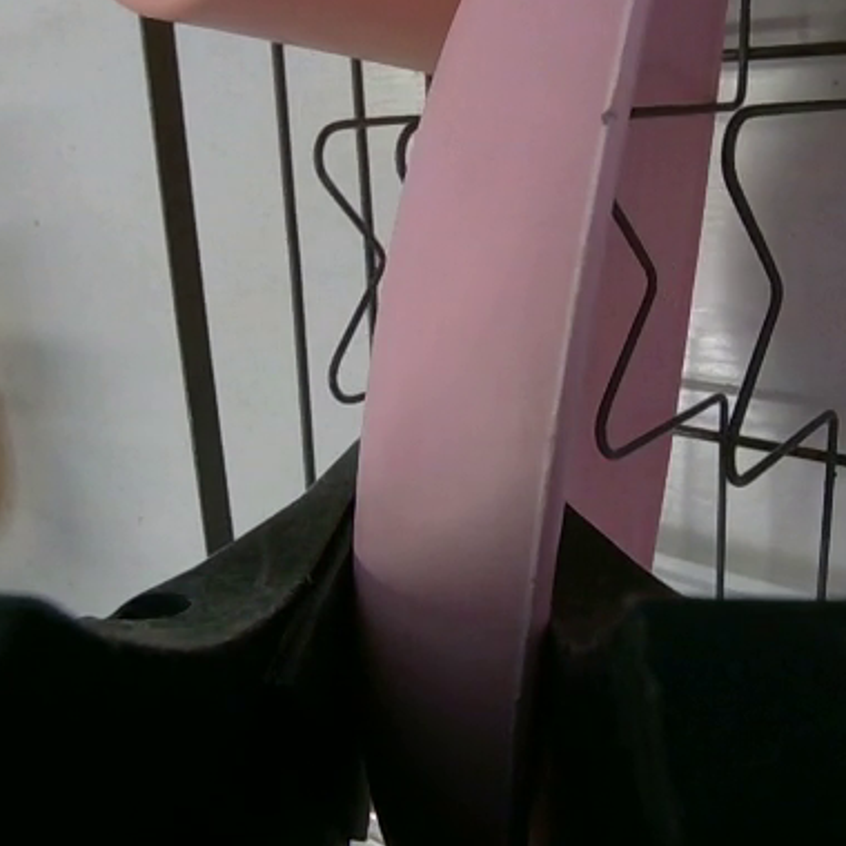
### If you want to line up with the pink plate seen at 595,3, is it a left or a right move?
right

